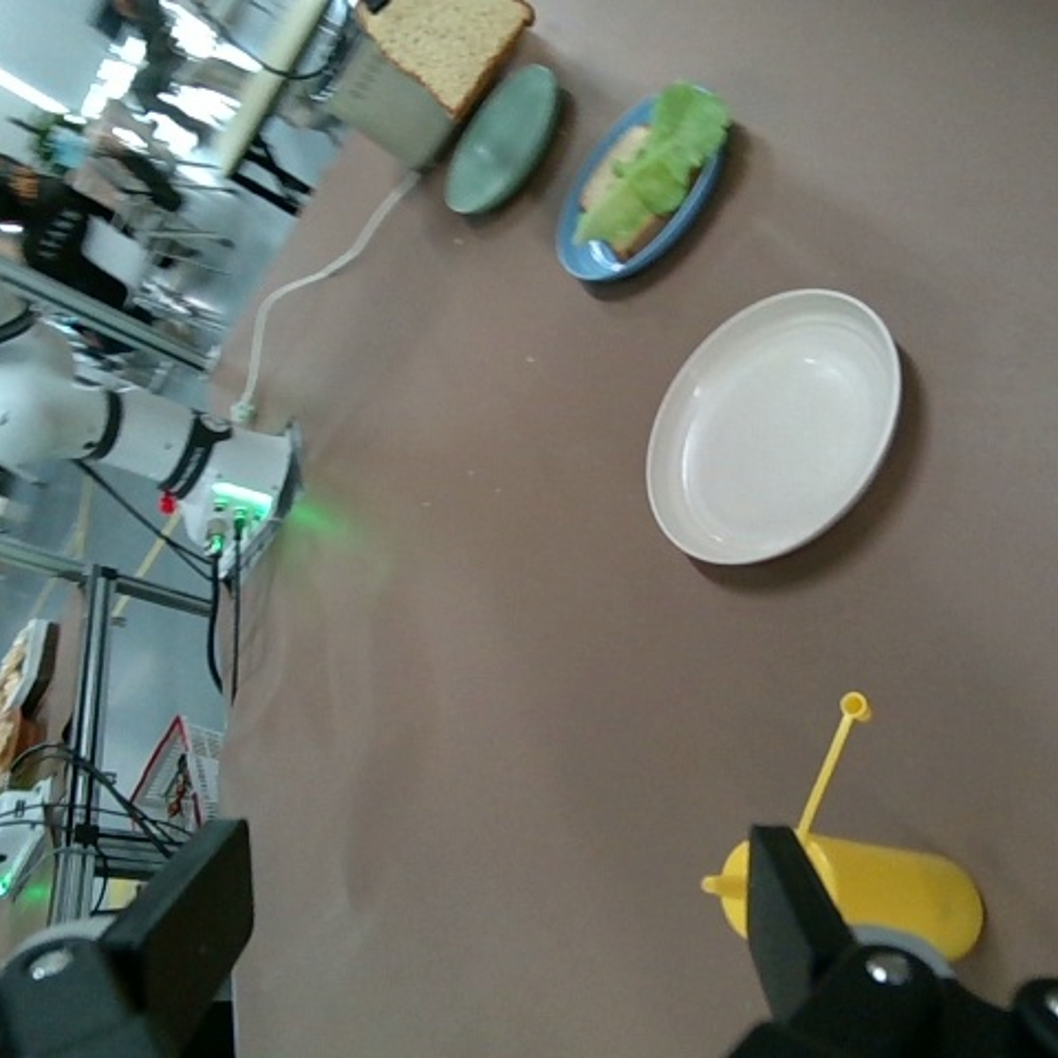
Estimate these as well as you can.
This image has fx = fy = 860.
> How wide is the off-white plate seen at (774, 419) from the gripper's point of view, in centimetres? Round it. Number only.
20
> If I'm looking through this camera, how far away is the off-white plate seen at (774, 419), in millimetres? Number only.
587
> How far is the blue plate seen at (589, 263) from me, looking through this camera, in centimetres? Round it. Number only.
80
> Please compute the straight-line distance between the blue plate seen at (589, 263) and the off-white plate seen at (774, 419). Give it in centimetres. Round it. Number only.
30
